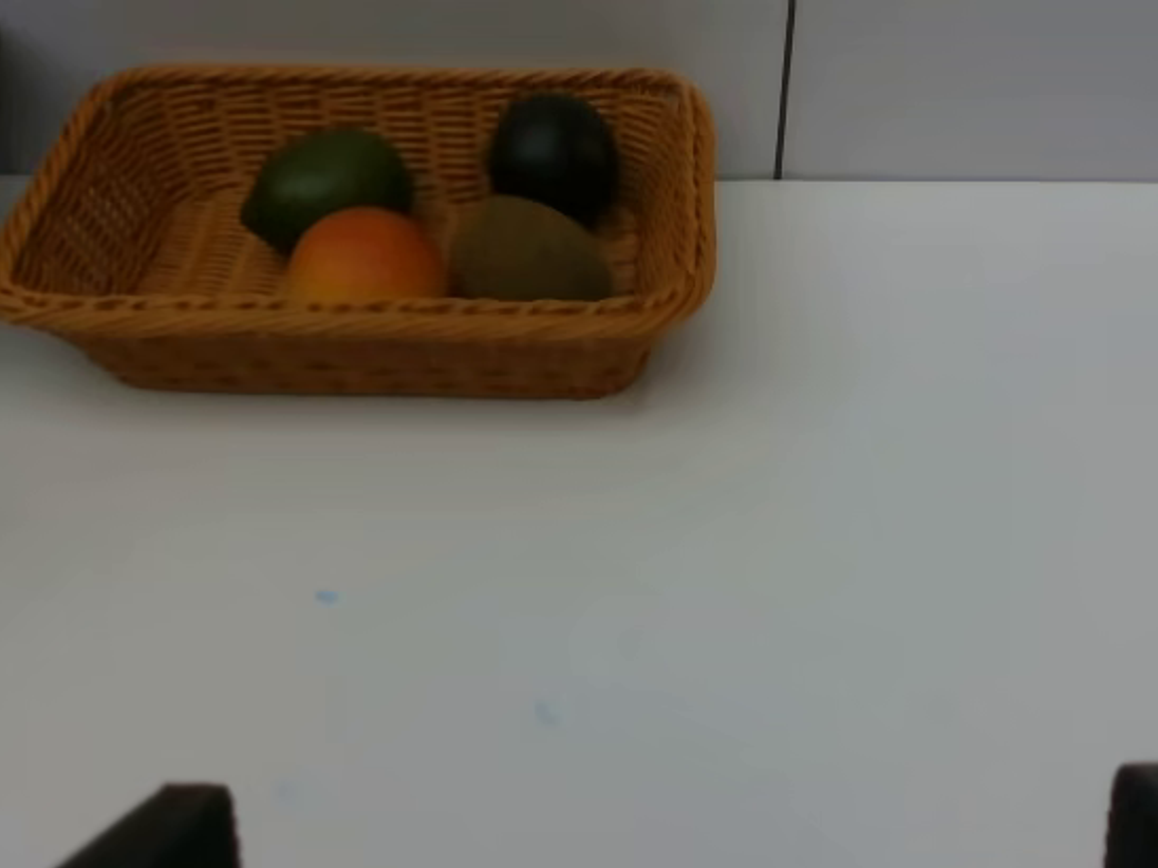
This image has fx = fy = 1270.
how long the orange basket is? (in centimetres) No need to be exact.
29 cm
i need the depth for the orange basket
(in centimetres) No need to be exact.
51 cm
